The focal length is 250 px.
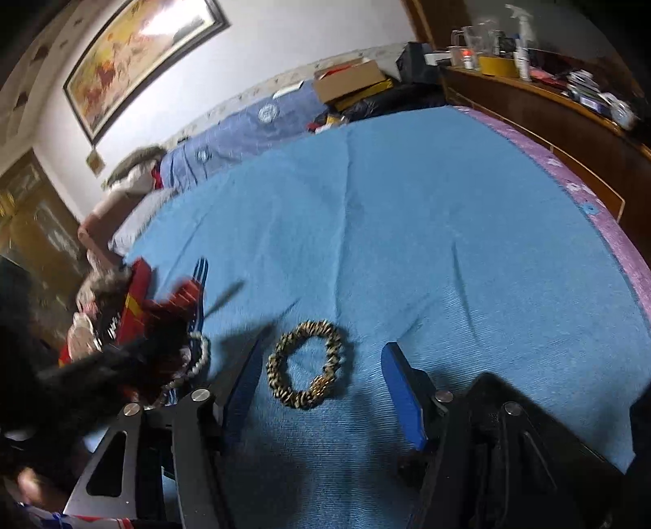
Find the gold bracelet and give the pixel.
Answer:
(307, 364)

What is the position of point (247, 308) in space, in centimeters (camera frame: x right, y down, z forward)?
(-6.8, 2.5, 22.4)

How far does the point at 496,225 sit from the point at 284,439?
24.1 centimetres

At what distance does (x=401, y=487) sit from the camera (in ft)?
0.311

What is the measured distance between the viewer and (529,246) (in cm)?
15.5

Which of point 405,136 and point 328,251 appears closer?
point 328,251

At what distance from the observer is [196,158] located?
4.862 ft

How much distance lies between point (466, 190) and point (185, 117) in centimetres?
213.4

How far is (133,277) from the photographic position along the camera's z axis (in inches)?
11.77

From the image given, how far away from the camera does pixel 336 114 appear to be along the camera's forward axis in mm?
977

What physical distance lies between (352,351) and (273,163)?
43.7 cm

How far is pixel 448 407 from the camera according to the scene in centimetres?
6.7

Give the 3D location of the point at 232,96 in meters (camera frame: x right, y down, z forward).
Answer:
(-0.644, -1.341, 1.366)

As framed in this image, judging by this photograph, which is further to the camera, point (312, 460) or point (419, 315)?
point (419, 315)

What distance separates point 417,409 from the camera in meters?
0.070

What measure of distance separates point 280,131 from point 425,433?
5.208 ft

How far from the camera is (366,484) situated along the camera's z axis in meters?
0.103

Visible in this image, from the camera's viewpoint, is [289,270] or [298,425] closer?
[298,425]
